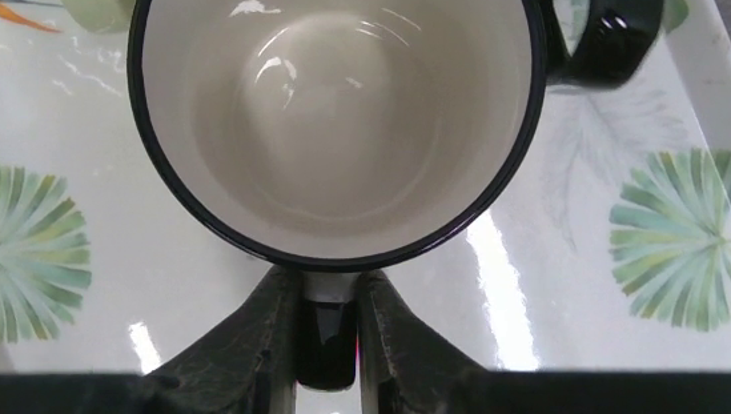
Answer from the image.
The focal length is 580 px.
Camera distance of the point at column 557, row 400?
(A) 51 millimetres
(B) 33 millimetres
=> B
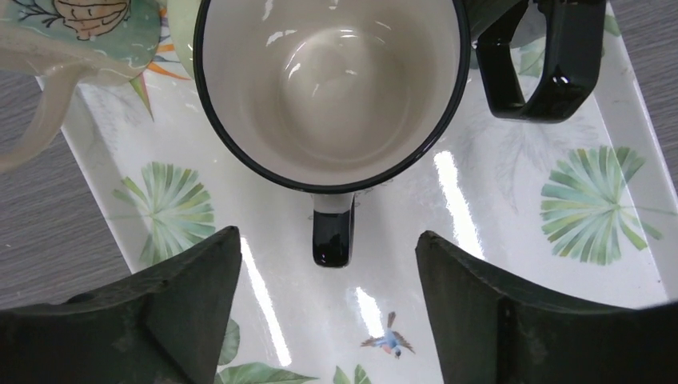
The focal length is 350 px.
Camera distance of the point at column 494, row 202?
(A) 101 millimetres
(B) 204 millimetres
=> B
